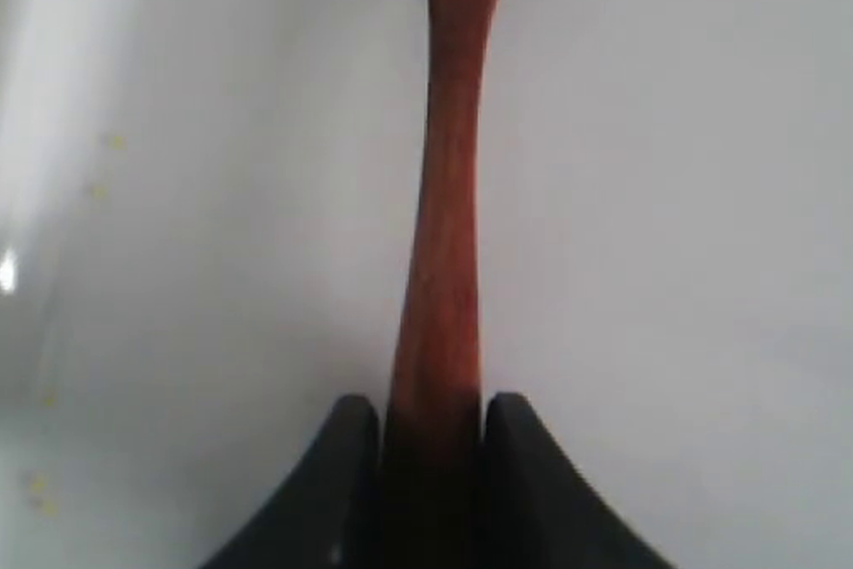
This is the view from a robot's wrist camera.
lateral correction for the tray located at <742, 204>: 5.2 cm right
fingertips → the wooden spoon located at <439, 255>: 3.3 cm
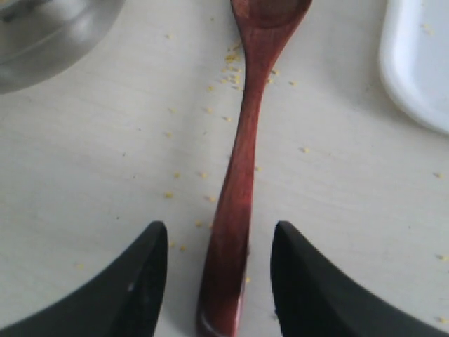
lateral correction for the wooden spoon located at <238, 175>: 0.7 cm right
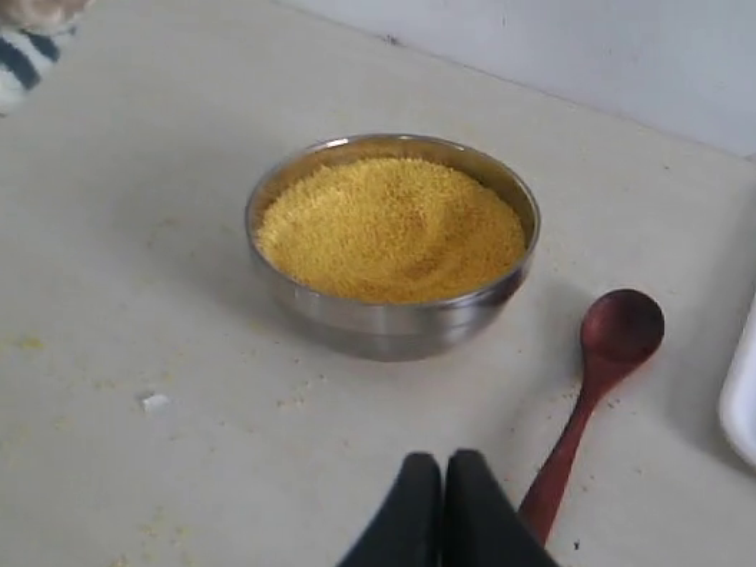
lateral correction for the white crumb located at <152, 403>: 13.2 cm left
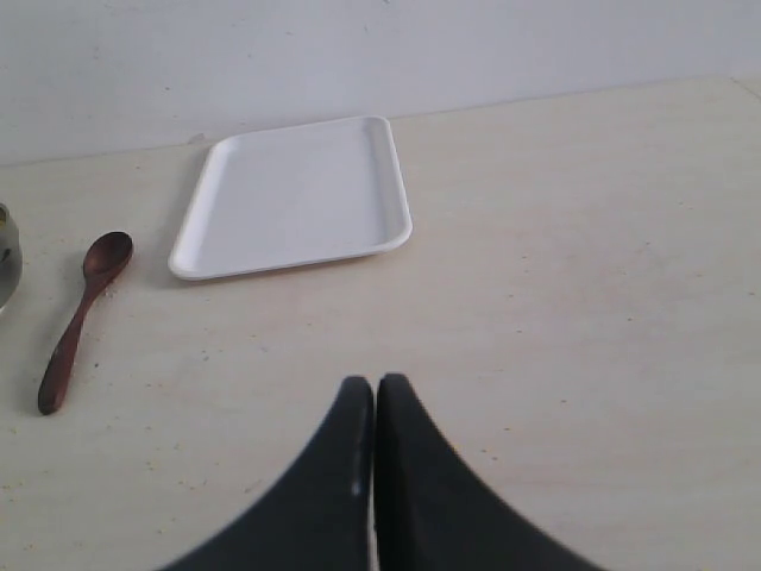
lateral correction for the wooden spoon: 20.9 cm left
